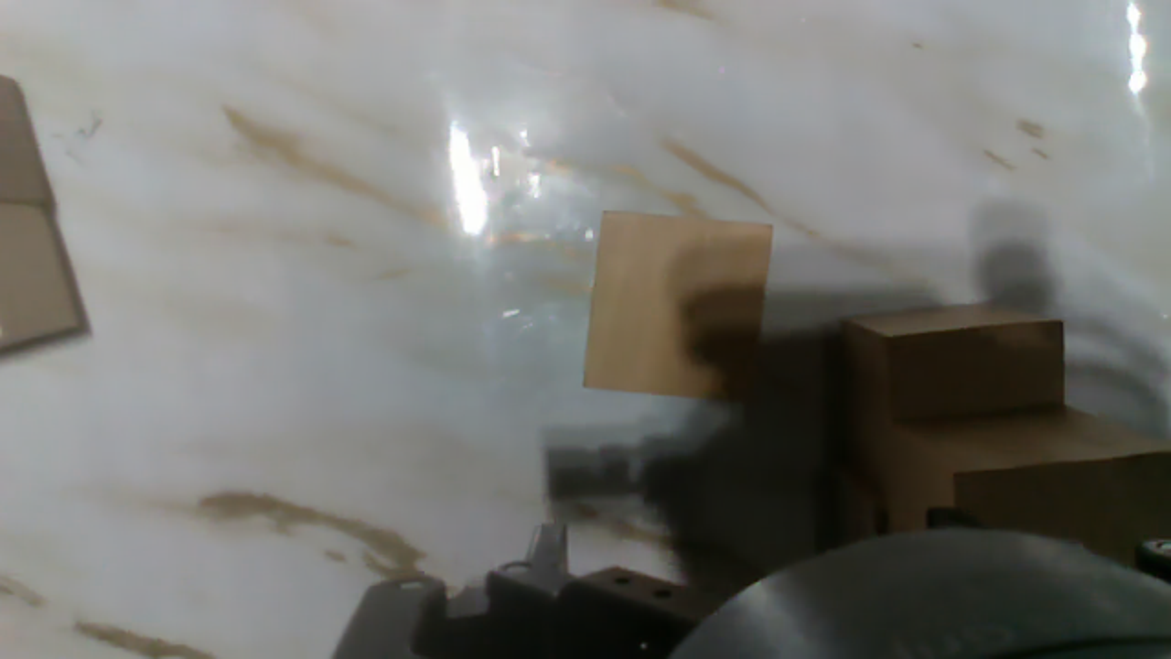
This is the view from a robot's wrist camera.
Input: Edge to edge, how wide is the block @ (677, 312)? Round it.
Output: 6 cm
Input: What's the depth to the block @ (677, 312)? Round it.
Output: 27 cm or so.
